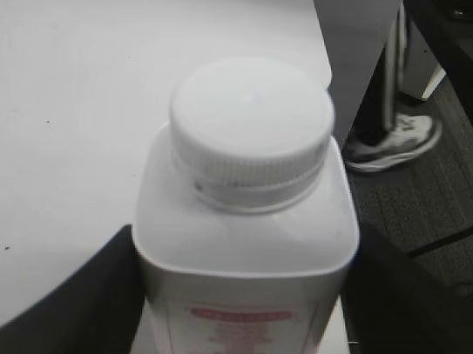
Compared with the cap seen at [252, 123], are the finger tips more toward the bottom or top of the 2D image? bottom
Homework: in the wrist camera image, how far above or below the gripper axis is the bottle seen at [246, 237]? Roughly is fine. 18mm up
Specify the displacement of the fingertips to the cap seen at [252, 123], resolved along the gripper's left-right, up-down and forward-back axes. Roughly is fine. 1mm right, 44mm up and 11mm back
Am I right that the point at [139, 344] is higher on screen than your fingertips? no
